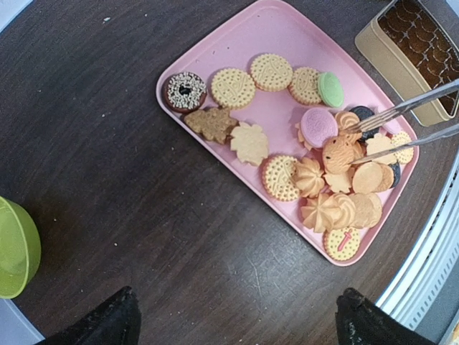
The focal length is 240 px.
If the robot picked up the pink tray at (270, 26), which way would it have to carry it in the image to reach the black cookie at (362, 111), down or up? Down.
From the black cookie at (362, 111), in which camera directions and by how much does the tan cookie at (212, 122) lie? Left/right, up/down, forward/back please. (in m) Left 0.178 meters, down 0.026 meters, back 0.025 meters.
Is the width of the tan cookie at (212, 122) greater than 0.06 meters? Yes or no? No.
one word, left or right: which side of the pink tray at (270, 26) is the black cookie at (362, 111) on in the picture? Right.
